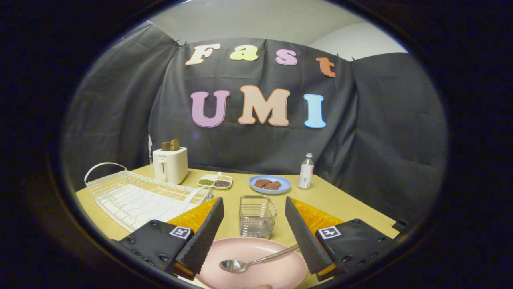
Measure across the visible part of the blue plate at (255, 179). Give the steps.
Physical size ≈ 20.1 cm
Opposite edges: (249, 184), (291, 184)
Size in pixels = 291 − 249 = 42 px
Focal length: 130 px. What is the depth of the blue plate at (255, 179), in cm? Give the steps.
Distance from the camera = focal length × physical size / size in pixels = 130 × 20.1 / 42 = 62.2 cm
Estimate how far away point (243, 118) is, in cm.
85.8
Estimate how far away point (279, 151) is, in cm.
91.9
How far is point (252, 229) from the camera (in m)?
0.228
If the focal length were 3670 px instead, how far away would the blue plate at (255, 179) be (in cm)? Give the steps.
Distance from the camera = focal length × physical size / size in pixels = 3670 × 20.1 / 42 = 1756.4 cm
